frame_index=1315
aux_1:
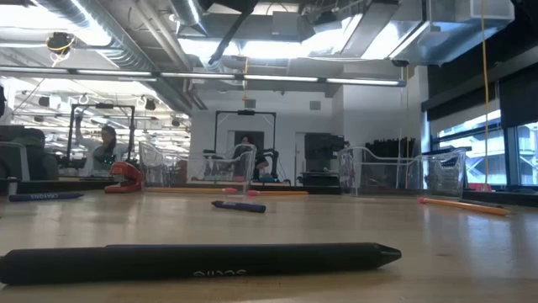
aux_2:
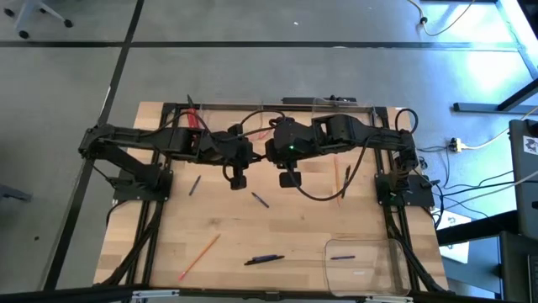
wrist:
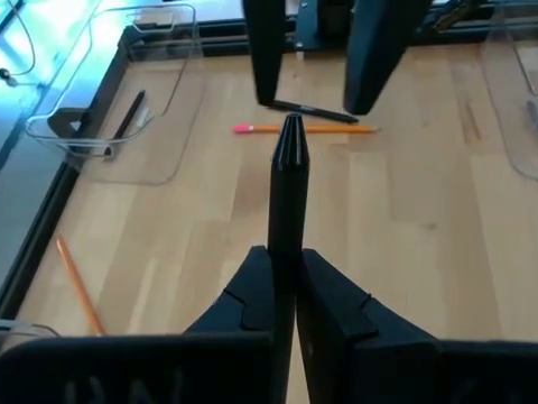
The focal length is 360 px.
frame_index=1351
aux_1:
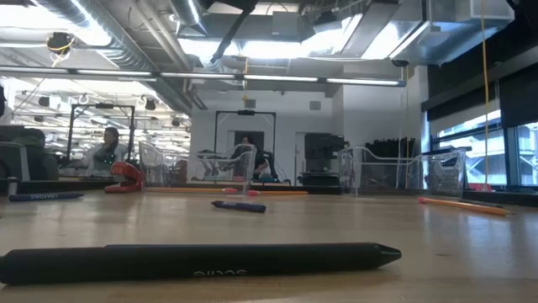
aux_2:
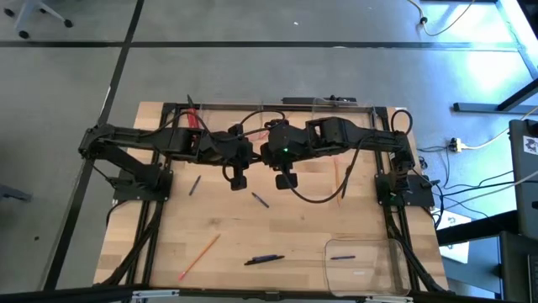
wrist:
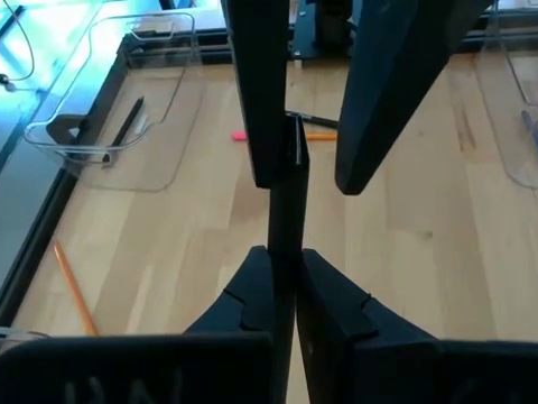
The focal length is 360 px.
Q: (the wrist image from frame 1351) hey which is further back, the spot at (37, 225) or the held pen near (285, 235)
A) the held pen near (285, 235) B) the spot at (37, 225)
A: B
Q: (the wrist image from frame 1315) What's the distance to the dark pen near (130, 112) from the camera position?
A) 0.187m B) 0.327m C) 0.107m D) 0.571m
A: D
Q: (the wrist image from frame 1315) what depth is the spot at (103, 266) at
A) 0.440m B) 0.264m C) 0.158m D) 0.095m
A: A
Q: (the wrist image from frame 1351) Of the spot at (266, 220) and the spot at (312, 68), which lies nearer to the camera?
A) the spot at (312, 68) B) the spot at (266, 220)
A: B
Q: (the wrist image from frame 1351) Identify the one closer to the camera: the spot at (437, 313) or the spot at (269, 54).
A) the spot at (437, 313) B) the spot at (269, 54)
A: B
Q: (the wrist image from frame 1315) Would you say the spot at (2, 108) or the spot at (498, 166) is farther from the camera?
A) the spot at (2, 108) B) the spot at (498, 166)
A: A
